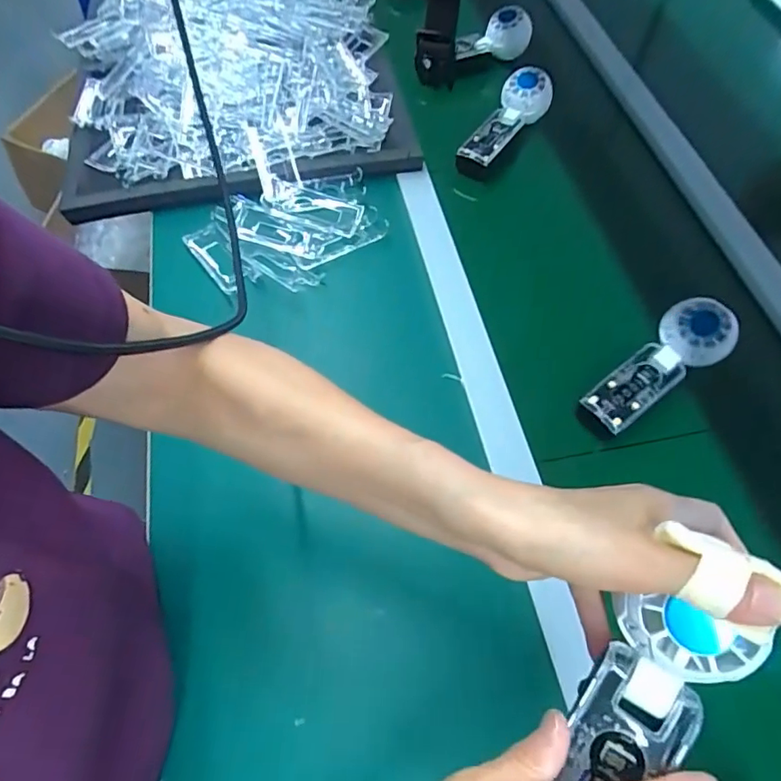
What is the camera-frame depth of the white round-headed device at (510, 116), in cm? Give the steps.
Opposite edges: (544, 70), (478, 165)
Actual size parallel to the image plane ~ 14.4 cm
Size in the image = sqrt((544 - 478)**2 + (165 - 70)**2) = 116 px
Focal length ~ 530 px
Depth = focal length * actual size / size in the image = 530 * 14.4 / 116 = 65.8 cm
